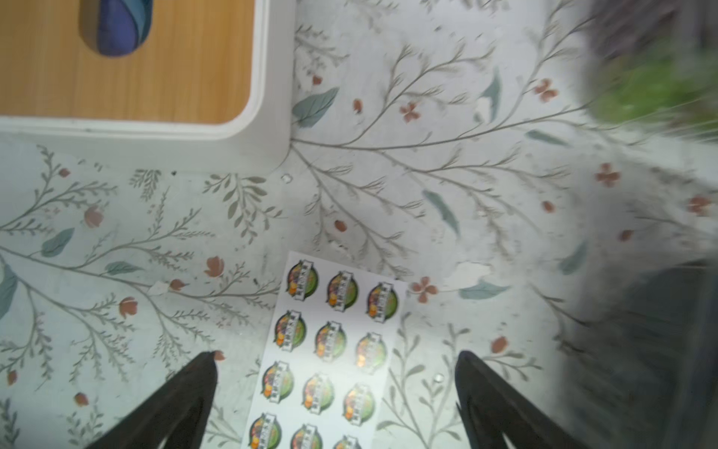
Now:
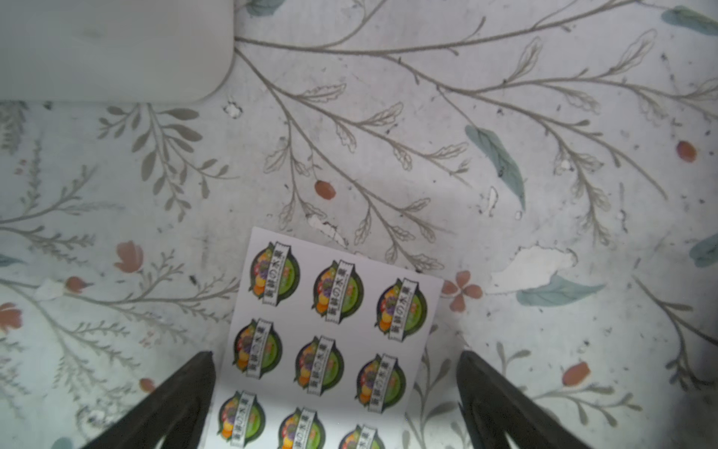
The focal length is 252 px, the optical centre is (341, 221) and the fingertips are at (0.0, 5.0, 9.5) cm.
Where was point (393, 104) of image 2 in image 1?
[380, 177]
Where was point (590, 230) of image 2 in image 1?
[499, 252]
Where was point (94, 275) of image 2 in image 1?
[190, 278]
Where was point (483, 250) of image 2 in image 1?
[436, 264]
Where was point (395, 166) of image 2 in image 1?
[382, 212]
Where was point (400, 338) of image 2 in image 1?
[382, 321]
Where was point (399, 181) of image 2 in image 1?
[385, 221]
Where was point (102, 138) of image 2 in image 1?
[205, 193]
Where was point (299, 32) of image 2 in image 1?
[327, 137]
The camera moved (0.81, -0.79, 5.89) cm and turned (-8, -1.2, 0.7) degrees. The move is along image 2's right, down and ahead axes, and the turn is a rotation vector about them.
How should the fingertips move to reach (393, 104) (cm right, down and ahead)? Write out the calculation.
Same point in image 1: (380, 177)
Lens distortion: small, but non-square pixels can throw off triangulation
Depth by eye: about 8.9 cm
Right of the camera: about 1.8 cm
Down from the camera: about -3.9 cm
Offset = (right, down, depth) - fingertips = (1.8, -3.9, 8.9) - (0.0, 5.0, 9.5) = (1.8, -8.9, -0.6) cm
Between the fingers? no
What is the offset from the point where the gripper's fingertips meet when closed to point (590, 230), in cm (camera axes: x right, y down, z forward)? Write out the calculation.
Same point in image 1: (499, 252)
Lens distortion: small
With the camera's turn undone = (499, 252) rotated by (8, 1.2, -0.7) degrees = (505, 215)
Parallax in x = 505 - 590 = -85 px
Pixels from centre = 505 - 341 = 164 px
Depth = (focal length * move right - pixels from centre * move ahead) / parallax = (252 * 0.81 - 164 * 5.89) / (-85) = (204.12 - 965.96) / (-85) = -761.84 / (-85) = 9.0 cm
Right of the camera = (x - centre x) * depth / focal length = (590 - 341) * 9.0 / 252 = 8.9 cm
Down from the camera = (y - centre y) * depth / focal length = (230 - 221) * 9.0 / 252 = 0.3 cm
Offset = (right, down, depth) - fingertips = (8.9, 0.3, 9.0) - (0.0, 5.0, 9.5) = (8.9, -4.7, -0.5) cm
Between the fingers? no
